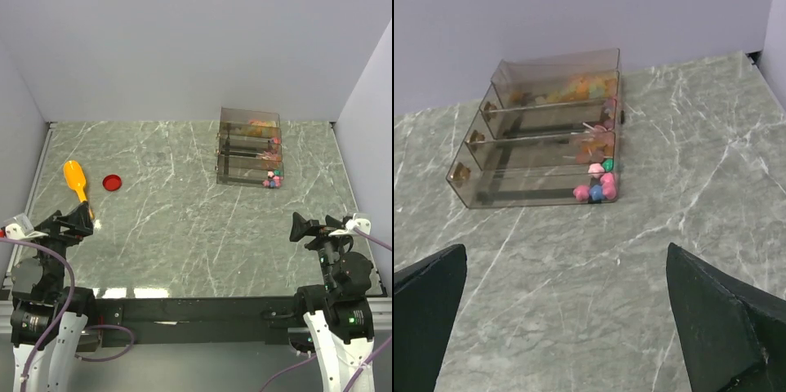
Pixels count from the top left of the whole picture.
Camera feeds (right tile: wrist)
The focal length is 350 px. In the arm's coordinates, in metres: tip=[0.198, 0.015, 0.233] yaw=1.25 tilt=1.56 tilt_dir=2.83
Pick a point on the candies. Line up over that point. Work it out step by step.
Candies: at (596, 191)
Where the gripper would land: (627, 383)
Offset right in the image ≈ -0.021 m
Offset up in the image ≈ 0.235 m
Image right, in the arm's axes = (cos(yaw), sin(yaw)) = (cos(1.25), sin(1.25)) = (0.315, 0.949)
Image up, in the arm's axes = (-sin(yaw), cos(yaw)) = (-0.949, 0.315)
Move = offset right × image right + offset up × image up = -0.021 × (0.315, 0.949) + 0.235 × (-0.949, 0.315) = (-0.230, 0.054) m
Target = tip + move = (0.198, 0.015) + (-0.230, 0.054) = (-0.032, 0.069) m
Distance to move = √((-0.230)² + 0.054²) = 0.236 m
Lined up already (within 0.02 m)? 0.236 ≥ 0.02, so no
